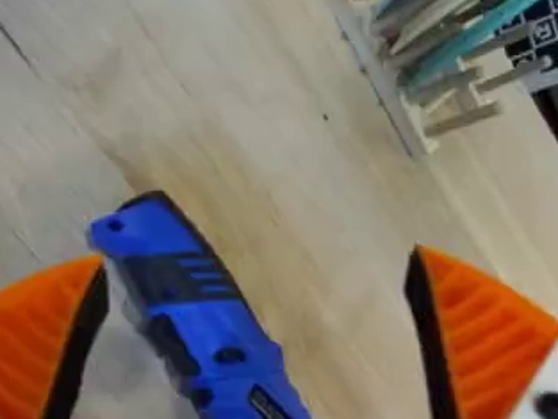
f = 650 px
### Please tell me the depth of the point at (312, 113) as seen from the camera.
412 mm

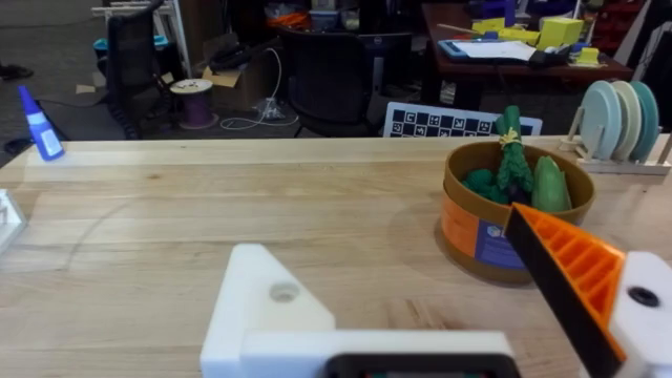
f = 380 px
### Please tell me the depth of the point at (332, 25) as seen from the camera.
3410 mm

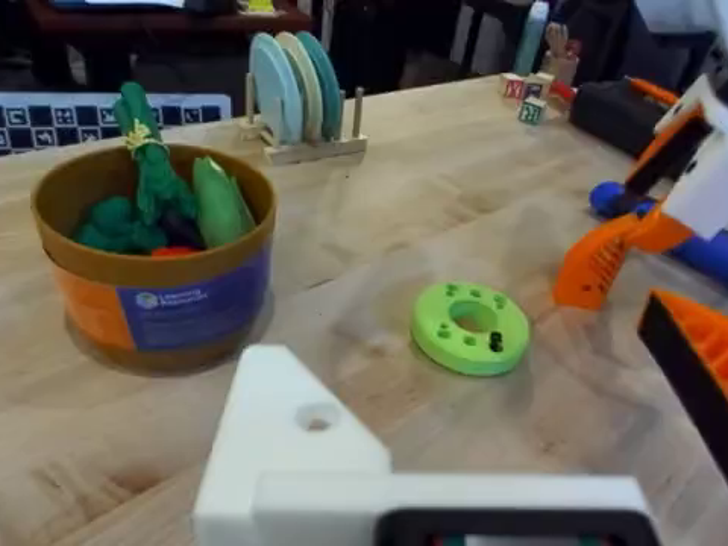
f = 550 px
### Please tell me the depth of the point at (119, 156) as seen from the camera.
386 mm

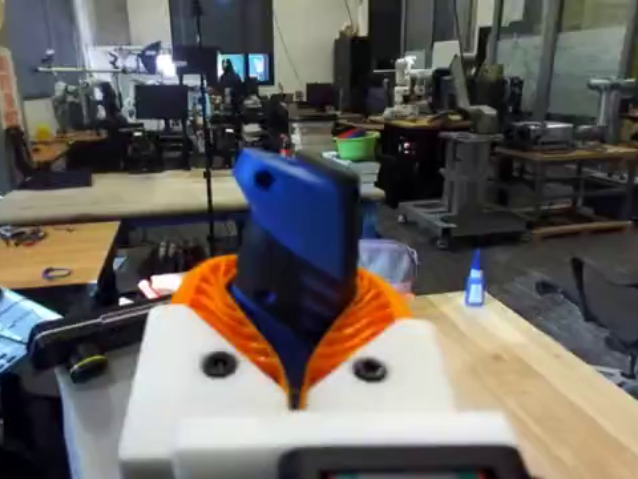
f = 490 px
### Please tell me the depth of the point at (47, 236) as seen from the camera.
1660 mm

